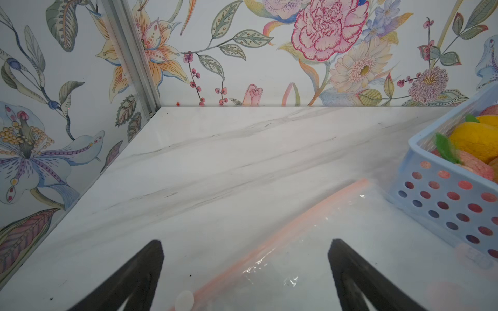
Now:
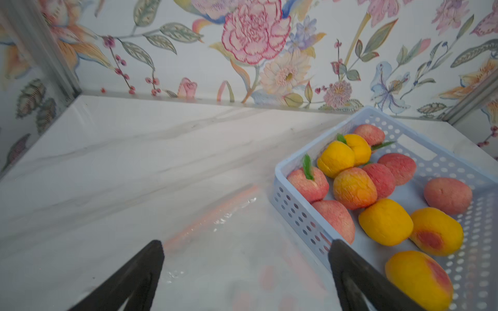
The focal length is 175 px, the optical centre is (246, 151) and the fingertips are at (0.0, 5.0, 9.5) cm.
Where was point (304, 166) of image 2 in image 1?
[440, 148]
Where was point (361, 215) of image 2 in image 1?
out of view
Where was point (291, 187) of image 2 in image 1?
[451, 164]
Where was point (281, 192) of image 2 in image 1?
[417, 180]
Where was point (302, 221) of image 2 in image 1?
[479, 210]
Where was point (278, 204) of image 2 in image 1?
[405, 200]
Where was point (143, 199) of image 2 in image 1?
[230, 192]
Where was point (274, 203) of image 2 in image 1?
[395, 200]
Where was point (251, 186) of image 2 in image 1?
[355, 181]
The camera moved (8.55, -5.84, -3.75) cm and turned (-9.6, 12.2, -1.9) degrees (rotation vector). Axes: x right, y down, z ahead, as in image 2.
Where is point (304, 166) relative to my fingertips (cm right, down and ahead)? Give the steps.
Same point in image 1: (440, 148)
Lens distortion: small
With the camera's turn undone = (440, 148) rotated by (9.6, -12.2, 1.9) degrees = (374, 126)
Disparity in x = 374 - 304 = 70 px
Pixels from centre = 374 - 246 = 128 px
Depth = (focal length * move right - pixels from centre * move ahead) / disparity = (175 * 8.55 - 128 * (-3.75)) / 70 = (1496.25 - (-480)) / 70 = 1976.25 / 70 = 28.2 cm
Right of the camera = (x - centre x) * depth / focal length = (304 - 246) * 28.2 / 175 = 9.3 cm
Down from the camera = (y - centre y) * depth / focal length = (166 - 151) * 28.2 / 175 = 2.4 cm
Offset = (right, down, depth) - fingertips = (9.3, 2.4, 28.2) - (0.0, 5.0, 9.5) = (9.3, -2.6, 18.7) cm
Between the fingers? no
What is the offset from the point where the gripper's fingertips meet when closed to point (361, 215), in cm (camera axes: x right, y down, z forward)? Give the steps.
Same point in image 1: out of view, so can't triangulate
Estimated depth: about 27.9 cm
Right of the camera: about 18.4 cm
Down from the camera: about 9.5 cm
Offset = (right, down, depth) - fingertips = (18.4, 9.5, 27.9) - (0.0, 5.0, 9.5) = (18.4, 4.5, 18.4) cm
Between the fingers? no
